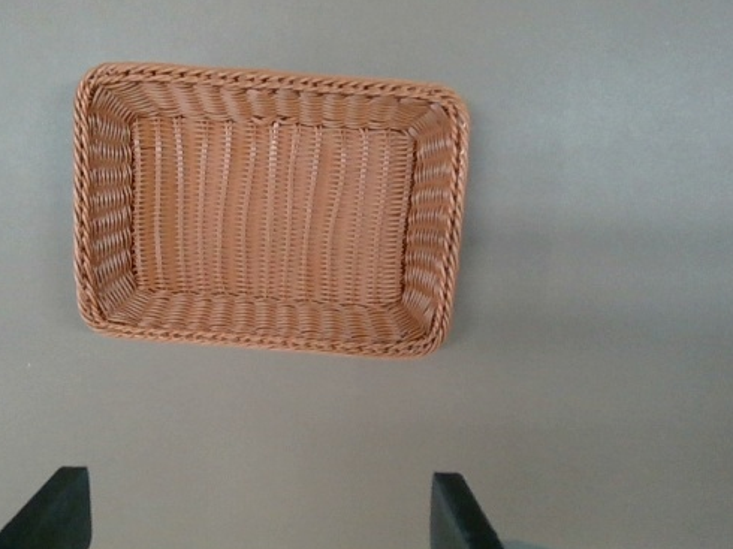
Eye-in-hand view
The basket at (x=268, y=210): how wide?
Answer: about 24.4 centimeters
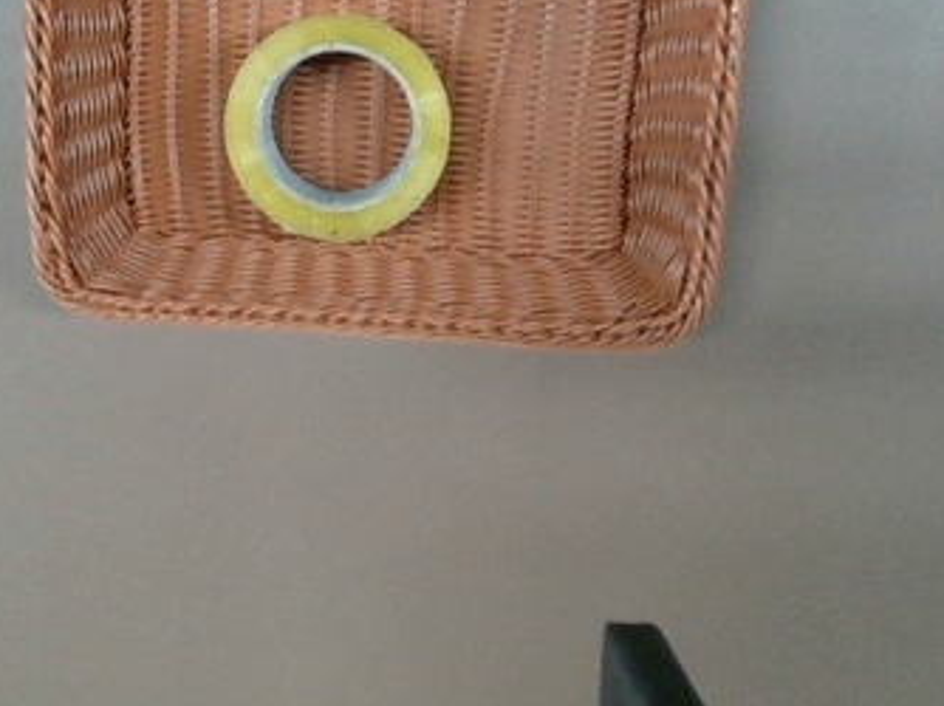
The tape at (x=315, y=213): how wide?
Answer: about 11.3 centimeters
